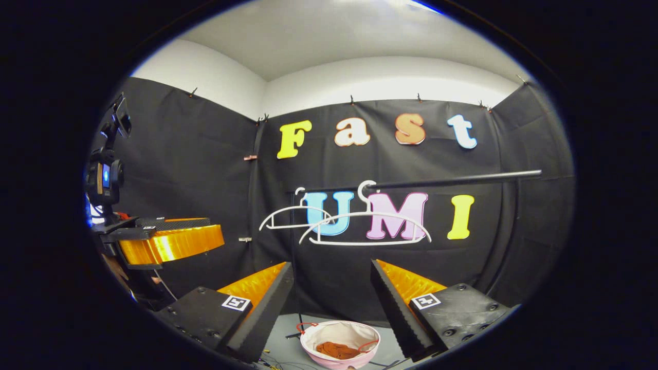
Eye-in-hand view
**Is the smaller at column 287, row 218 less than 230 centimetres away from where the picture was taken? Write 1 for yes and 0 for no.**
1

**I'm trying to tell which is farther from the camera, the larger at column 367, row 228 or point column 311, row 174. Answer in a sentence.**
That would be point column 311, row 174.

**In this picture, how far from the camera is point column 270, row 243? Answer in a sentence.**
That's 111.5 centimetres.

**Estimate how far from the lens point column 290, row 245 is. Answer in a sentence.**
The camera is 103.9 centimetres from point column 290, row 245.

**Is point column 272, row 192 out past 80 centimetres from the camera? Write 1 for yes and 0 for no.**
1

**Compared with point column 307, row 90, is point column 276, row 153 closer to the camera? Write 1 for yes and 0 for no.**
1

